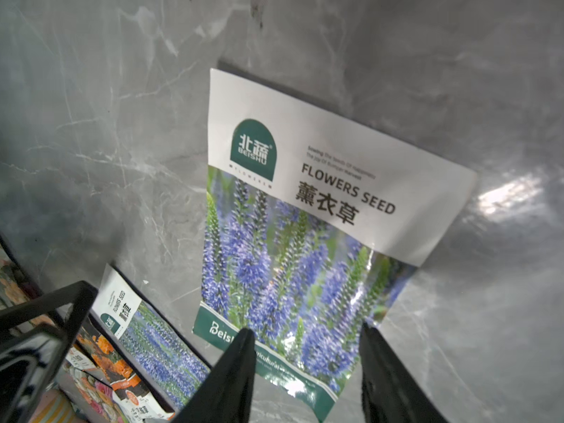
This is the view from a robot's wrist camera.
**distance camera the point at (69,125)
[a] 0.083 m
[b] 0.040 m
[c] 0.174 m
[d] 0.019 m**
c

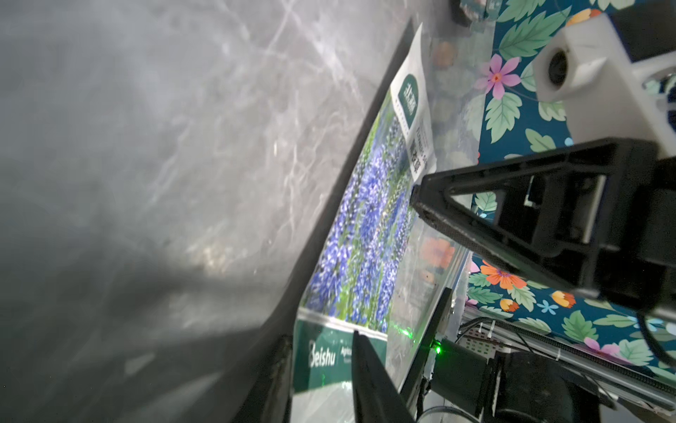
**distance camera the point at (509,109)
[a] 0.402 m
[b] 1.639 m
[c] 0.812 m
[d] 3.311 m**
a

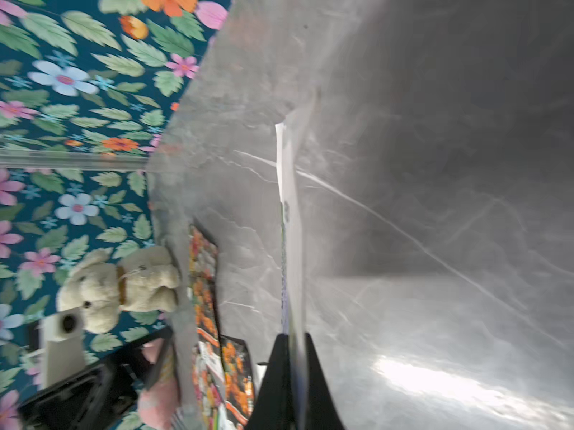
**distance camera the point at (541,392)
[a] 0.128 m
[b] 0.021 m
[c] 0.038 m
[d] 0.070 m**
a

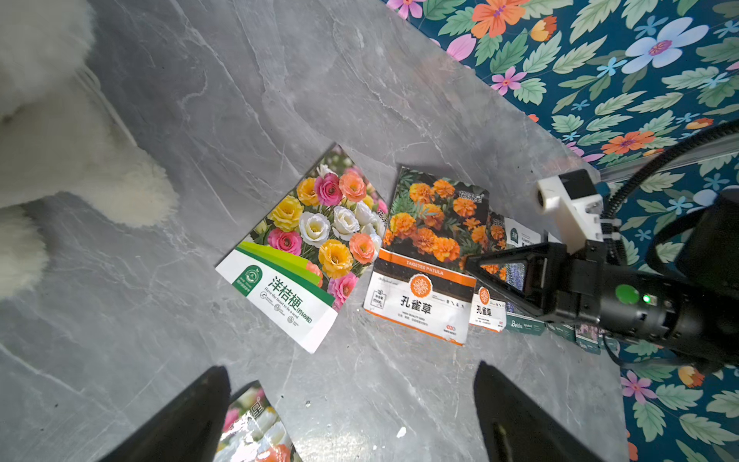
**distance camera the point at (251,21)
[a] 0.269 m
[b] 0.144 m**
a

